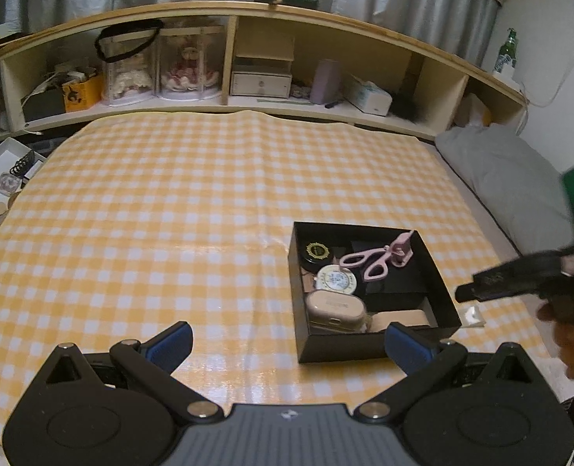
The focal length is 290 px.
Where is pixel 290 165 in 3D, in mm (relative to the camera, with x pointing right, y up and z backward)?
(6, 142, -600)

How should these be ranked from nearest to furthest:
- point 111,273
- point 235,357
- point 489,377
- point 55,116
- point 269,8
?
point 489,377 → point 235,357 → point 111,273 → point 269,8 → point 55,116

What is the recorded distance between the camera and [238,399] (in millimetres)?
264

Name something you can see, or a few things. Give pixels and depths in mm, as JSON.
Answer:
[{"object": "checkered bed cover", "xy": [172, 225], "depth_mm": 430}]

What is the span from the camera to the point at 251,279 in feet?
1.290

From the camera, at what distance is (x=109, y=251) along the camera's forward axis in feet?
1.208

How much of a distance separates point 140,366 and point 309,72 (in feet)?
3.240

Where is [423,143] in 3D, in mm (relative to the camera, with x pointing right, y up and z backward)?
(423, 286, -814)

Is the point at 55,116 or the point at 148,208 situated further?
the point at 55,116

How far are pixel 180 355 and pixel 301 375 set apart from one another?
0.221m

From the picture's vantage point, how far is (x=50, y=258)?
1.076ft

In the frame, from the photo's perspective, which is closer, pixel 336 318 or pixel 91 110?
pixel 336 318

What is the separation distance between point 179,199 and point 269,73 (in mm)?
506

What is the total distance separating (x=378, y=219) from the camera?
530 millimetres

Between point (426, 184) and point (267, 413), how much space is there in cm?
70.8

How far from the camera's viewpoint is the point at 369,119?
802 millimetres

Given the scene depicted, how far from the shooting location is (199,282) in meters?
0.371

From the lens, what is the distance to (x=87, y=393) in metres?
0.053
